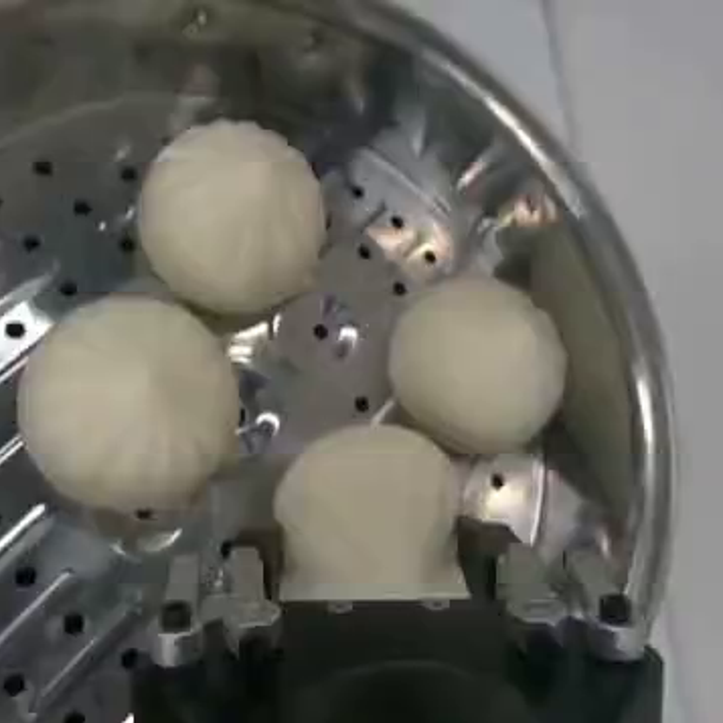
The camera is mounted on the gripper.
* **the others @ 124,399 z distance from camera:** 21 centimeters
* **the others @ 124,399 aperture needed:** 7 centimeters
